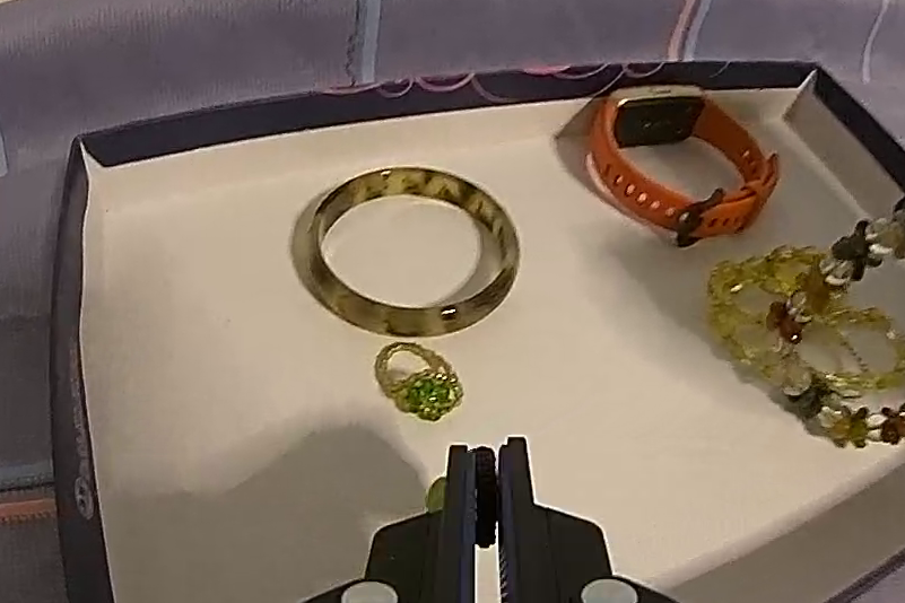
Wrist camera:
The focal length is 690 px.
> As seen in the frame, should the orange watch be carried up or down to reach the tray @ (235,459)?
down
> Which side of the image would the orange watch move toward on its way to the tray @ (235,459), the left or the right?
left
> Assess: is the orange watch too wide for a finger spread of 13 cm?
no
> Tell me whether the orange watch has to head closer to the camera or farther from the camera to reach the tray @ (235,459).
closer
